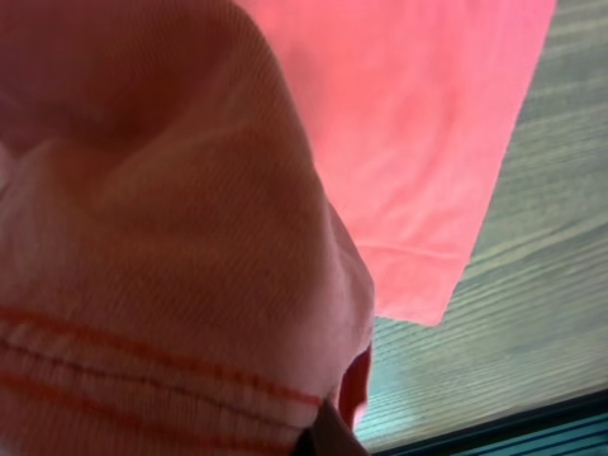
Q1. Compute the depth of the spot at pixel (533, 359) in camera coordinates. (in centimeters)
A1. 35.2

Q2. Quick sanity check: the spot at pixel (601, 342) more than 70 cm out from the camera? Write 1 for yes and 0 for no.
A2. 0

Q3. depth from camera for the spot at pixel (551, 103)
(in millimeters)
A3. 236

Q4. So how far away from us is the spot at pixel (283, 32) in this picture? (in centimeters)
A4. 17.0

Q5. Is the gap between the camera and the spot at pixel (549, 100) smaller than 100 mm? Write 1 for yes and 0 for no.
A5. 0

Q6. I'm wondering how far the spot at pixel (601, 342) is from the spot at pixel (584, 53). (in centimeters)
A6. 24.7

